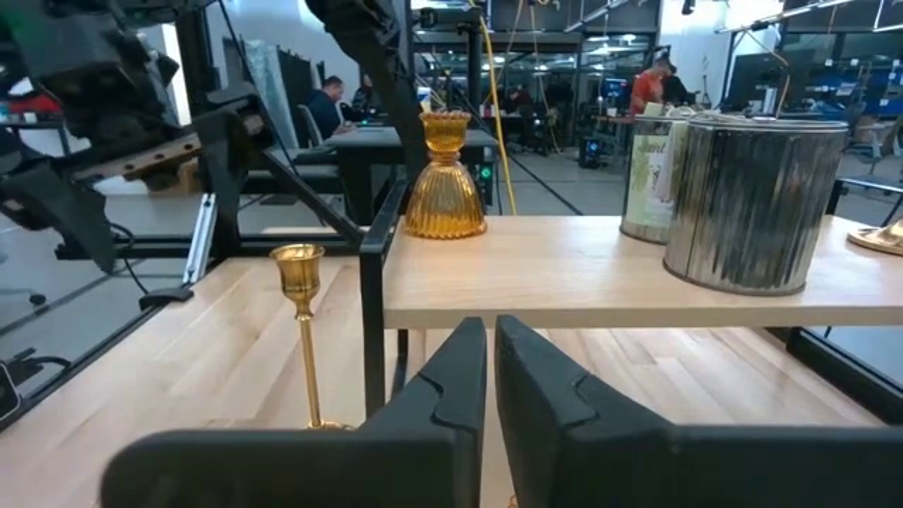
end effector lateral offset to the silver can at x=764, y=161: Right: 0.153 m
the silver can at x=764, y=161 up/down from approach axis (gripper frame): Up: 0.019 m
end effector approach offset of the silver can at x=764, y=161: 0.142 m
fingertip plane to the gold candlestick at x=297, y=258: 0.161 m
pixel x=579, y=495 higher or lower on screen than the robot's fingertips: Lower
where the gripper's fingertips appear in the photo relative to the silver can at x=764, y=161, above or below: Below
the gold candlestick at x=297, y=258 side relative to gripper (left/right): Left
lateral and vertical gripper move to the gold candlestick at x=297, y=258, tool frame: Left: 0.102 m; down: 0.042 m
